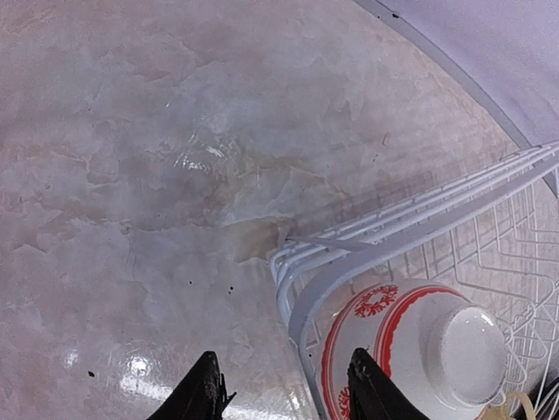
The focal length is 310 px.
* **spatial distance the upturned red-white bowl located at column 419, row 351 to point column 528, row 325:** 33.9 cm.
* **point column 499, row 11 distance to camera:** 15.8 cm.
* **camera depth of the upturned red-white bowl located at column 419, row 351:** 11.4 cm.
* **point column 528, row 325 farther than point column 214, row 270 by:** 11.5 cm.
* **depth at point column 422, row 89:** 21.6 cm.
